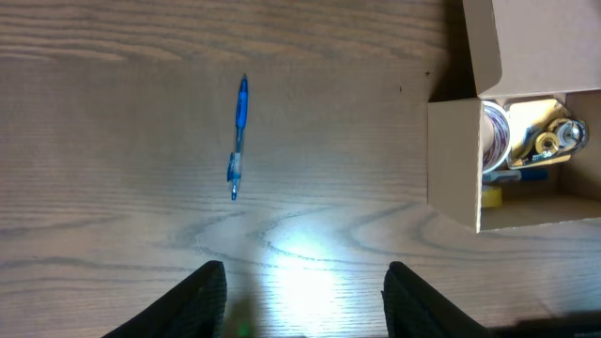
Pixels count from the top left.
Q1. Which way should I jog the tool to line it up with the blue pen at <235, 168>, left or right?
A1. Left

Q2. tcp to the yellow tape roll at <491, 192> along the approach axis, how far
Use cm. A rough figure will do.
A2. About 24 centimetres

Q3. What's the horizontal offset of the yellow tape roll at <491, 192> from the tool tip in this view? Use cm. A rough figure will do.
A3. Right by 22 centimetres

Q4. how far do the fingers have to go forward to get to the blue pen
Use cm. A rough figure will do.
A4. About 26 centimetres

